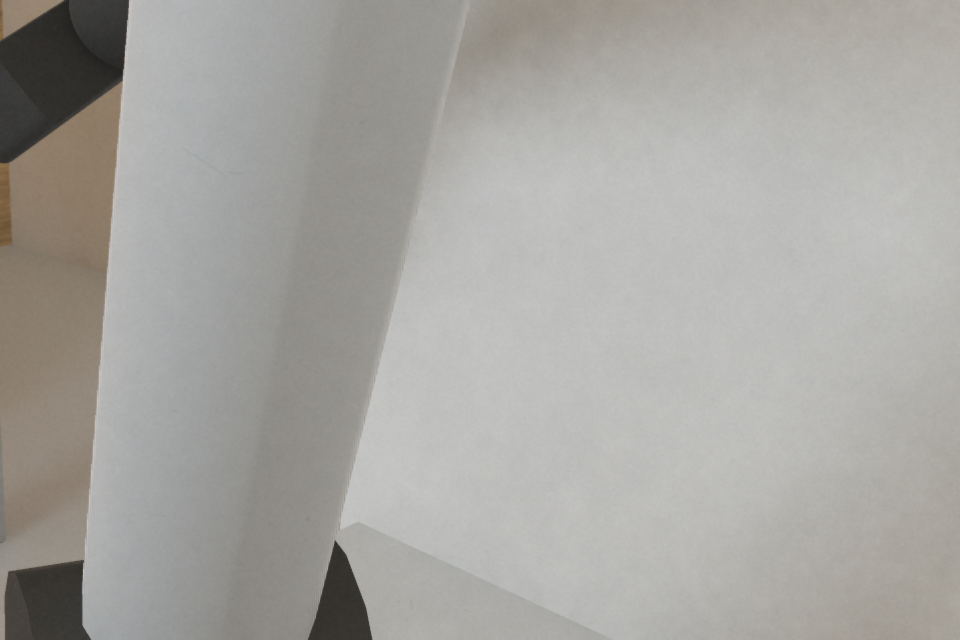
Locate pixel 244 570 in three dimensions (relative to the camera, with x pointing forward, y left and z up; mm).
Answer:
(285, 49, -52)

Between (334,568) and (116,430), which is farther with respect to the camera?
(334,568)

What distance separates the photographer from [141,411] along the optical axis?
261mm

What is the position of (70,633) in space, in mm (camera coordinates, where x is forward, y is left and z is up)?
(316, 94, -72)

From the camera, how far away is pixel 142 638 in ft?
0.985

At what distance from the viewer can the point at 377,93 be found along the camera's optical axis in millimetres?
217

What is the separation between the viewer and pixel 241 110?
214mm

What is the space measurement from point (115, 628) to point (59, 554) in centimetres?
231.9

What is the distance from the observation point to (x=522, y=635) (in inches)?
23.33

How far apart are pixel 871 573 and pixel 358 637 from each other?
0.244 m

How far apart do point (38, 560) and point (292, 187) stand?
2410mm

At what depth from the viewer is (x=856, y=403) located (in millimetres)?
499

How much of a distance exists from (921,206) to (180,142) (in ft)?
1.035

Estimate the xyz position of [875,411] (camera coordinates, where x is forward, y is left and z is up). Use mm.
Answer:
(494, -142, -33)

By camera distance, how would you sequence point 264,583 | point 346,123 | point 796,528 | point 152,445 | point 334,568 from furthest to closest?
point 796,528 > point 334,568 > point 264,583 > point 152,445 > point 346,123

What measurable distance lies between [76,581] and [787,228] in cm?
28.6

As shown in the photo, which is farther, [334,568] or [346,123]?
[334,568]

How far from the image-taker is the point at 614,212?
548 millimetres

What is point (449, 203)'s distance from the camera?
60.2 centimetres

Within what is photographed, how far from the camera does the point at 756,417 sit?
526mm

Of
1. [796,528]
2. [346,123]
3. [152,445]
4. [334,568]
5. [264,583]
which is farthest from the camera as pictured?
[796,528]

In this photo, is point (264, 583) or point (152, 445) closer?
point (152, 445)

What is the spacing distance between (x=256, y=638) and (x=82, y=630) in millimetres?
45
